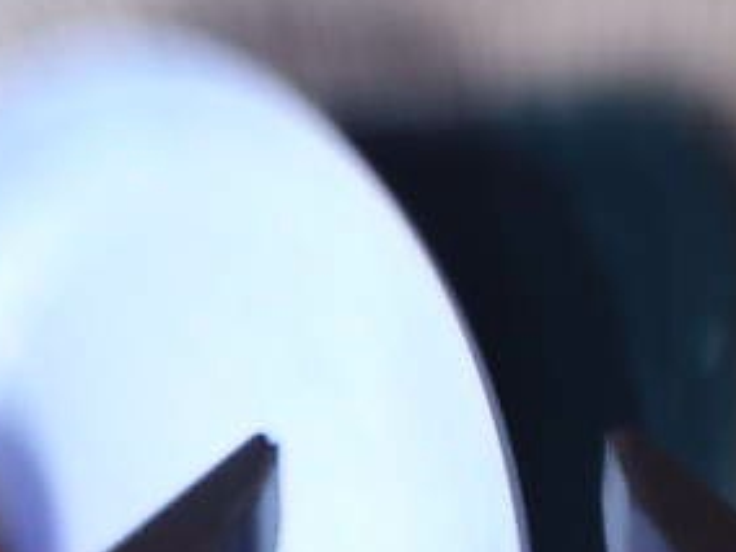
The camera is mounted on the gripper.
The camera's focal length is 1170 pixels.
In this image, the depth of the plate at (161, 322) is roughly 24.6 centimetres.
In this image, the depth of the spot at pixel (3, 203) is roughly 26.2 centimetres.
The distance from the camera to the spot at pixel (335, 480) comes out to 22.0 centimetres.
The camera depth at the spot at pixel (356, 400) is 21.4 centimetres.
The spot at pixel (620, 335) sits 18.9 centimetres from the camera.
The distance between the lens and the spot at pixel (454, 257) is 20.8 centimetres.
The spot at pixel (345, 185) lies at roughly 19.6 centimetres from the camera.
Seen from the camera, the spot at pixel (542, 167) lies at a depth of 19.7 centimetres.
